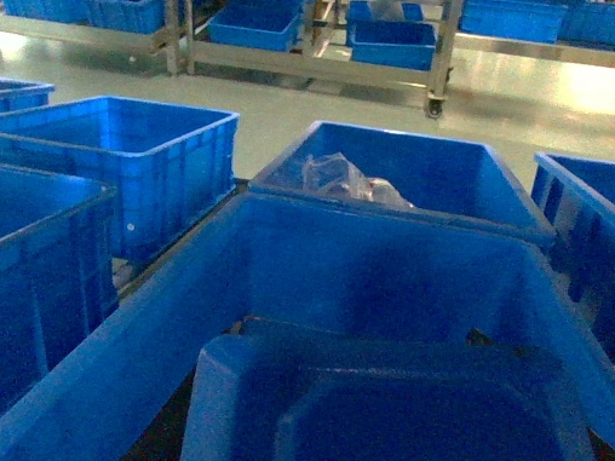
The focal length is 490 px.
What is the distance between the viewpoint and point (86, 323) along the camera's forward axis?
510 mm

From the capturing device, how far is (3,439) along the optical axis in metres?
0.210

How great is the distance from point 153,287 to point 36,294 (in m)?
0.158

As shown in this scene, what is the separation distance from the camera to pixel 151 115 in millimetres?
1031

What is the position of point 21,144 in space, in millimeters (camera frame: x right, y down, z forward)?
(-386, -116, 660)

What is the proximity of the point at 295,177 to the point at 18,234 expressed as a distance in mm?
421

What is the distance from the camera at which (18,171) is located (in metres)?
0.543

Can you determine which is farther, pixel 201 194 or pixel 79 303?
pixel 201 194

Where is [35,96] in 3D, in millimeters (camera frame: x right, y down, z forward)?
(-572, -283, 1032)

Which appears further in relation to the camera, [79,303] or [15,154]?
[15,154]

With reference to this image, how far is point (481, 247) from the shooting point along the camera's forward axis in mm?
515

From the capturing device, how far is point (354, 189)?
2.433ft

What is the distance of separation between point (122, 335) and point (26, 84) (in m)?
0.996

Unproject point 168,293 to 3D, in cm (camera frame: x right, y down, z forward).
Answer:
(-10.2, 4.6, 35.8)

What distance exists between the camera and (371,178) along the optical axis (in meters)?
0.911

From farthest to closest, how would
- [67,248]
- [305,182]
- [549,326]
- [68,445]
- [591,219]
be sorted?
[305,182], [591,219], [67,248], [549,326], [68,445]

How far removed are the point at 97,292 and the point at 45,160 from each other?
247 millimetres

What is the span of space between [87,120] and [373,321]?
2.446 feet

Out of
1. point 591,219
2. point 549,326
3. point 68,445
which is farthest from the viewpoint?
point 591,219

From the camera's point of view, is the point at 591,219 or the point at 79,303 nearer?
the point at 79,303

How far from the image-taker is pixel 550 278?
42.5 cm

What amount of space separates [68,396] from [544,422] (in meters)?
0.243

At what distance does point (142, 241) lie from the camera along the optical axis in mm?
692
